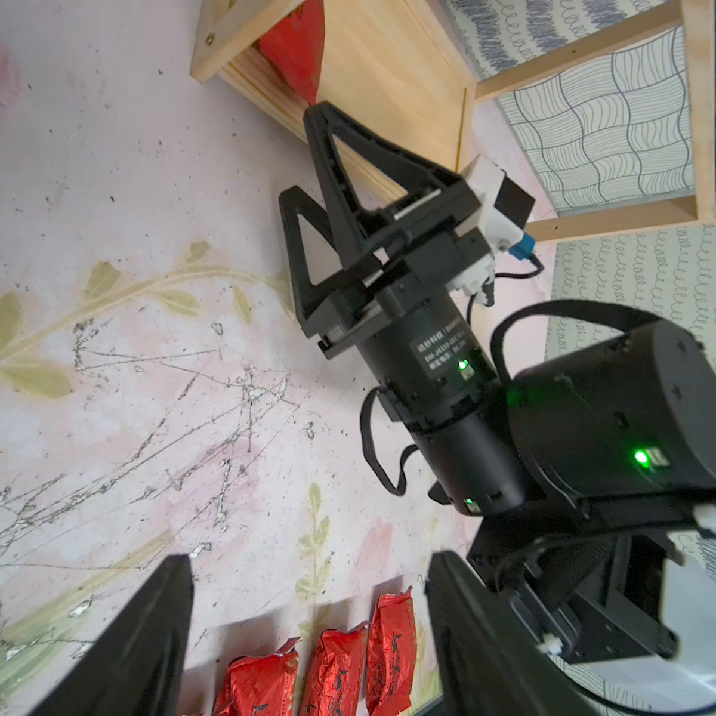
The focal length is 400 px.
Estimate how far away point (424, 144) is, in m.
0.374
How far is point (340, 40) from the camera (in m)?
0.290
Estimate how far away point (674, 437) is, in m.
0.129
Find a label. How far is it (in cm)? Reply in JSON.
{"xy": [443, 346], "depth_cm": 19.3}
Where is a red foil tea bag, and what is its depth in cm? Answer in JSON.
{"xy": [260, 677], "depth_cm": 25.6}
